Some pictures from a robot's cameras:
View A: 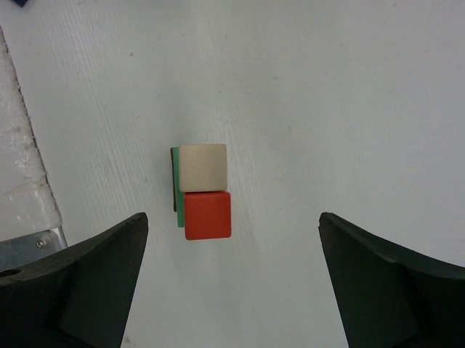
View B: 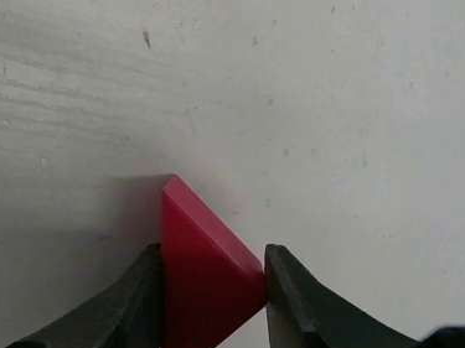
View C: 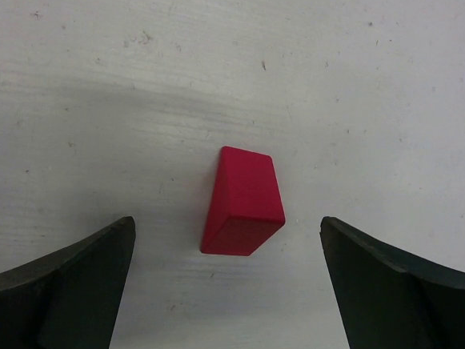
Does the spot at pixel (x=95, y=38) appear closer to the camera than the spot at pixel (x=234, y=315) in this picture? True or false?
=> True
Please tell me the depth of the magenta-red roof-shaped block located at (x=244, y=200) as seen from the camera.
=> Approx. 14.4 cm
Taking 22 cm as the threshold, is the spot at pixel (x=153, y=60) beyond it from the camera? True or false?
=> False
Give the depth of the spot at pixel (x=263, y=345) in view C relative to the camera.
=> Approx. 19.0 cm
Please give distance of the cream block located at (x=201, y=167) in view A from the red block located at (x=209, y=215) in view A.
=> Approx. 3.0 cm
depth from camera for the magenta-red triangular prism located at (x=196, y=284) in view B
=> Approx. 13.3 cm
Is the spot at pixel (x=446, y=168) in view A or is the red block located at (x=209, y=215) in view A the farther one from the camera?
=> The spot at pixel (x=446, y=168) in view A
